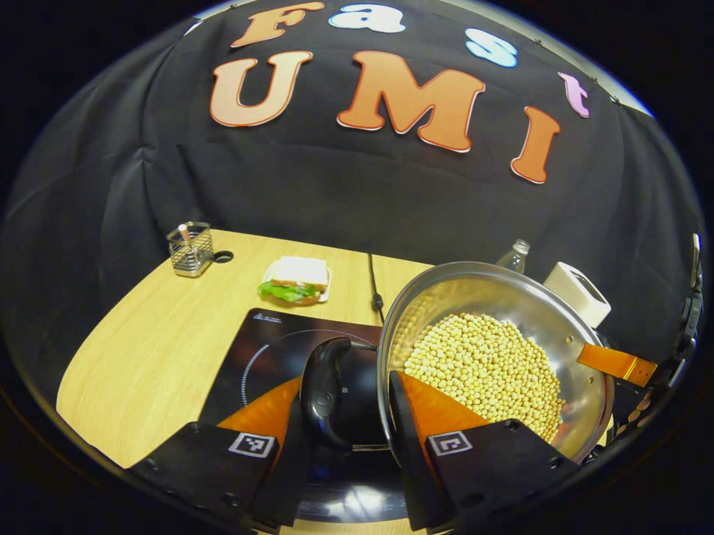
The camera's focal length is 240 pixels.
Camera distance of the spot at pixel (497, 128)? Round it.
Around 0.46 m.
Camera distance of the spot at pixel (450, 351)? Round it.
Around 0.21 m.
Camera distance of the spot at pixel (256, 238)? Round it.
Around 0.68 m.
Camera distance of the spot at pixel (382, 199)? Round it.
Around 0.64 m.
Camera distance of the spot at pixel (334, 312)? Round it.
Around 0.46 m.
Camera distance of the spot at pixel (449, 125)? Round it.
Around 0.48 m.
